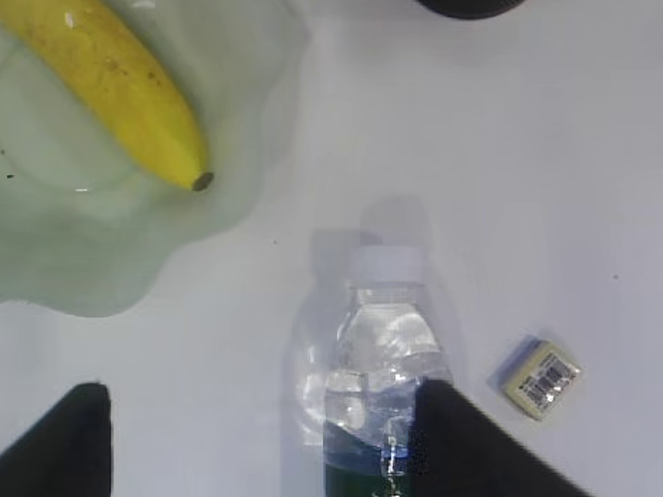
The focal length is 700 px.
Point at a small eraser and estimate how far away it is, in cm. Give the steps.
Position in the image: (535, 385)
Endpoints: (519, 405), (564, 352)
Apparent size = sqrt((564 - 519)**2 + (405 - 352)**2) = 70 px
True size ~ 3.2 cm
Distance = focal length * true size / apparent size = 700 * 3.2 / 70 = 32.0 cm
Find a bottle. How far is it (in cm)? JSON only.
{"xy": [386, 349], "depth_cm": 29.7}
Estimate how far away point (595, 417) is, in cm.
33.4
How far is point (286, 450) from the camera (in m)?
0.340
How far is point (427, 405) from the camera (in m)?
0.107
